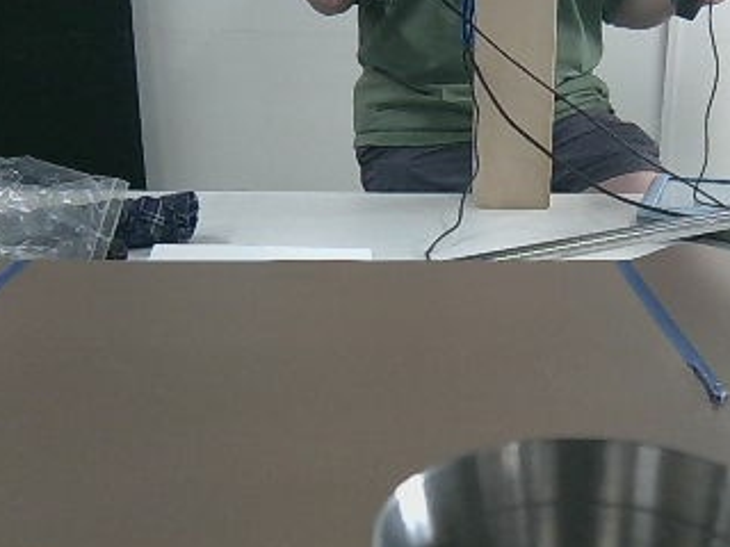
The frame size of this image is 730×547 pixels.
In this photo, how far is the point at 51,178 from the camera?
102.4cm

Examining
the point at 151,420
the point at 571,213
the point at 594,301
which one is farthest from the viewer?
the point at 571,213

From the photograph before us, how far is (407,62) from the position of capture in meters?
1.651

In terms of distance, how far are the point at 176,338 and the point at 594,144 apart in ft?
3.655

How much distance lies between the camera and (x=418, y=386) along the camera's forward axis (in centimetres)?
51.9

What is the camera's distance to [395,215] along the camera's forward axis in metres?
1.295

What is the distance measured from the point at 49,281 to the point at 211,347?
169 millimetres

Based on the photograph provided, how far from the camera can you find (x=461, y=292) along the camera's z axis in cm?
66.2

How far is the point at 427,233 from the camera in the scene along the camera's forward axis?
121.1 cm

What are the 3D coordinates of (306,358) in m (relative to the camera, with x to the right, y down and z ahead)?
(-0.030, 0.045, 0.560)

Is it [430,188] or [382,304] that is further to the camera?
[430,188]

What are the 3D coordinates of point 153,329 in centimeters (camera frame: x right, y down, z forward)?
(-11.6, 3.2, 60.8)

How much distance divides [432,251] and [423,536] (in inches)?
38.20

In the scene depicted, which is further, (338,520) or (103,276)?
(103,276)

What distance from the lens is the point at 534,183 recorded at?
130.6 centimetres

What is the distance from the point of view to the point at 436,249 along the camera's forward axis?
3.732ft

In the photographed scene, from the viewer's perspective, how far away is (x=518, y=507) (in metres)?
0.179

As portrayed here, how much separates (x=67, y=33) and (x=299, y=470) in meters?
2.191

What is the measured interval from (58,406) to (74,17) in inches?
82.31

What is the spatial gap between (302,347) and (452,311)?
0.102 metres

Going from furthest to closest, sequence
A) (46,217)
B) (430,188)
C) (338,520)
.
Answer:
(430,188) > (46,217) > (338,520)

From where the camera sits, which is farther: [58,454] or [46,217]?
[46,217]

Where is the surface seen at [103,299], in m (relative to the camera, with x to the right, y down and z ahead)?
(-0.155, 0.016, 0.659)
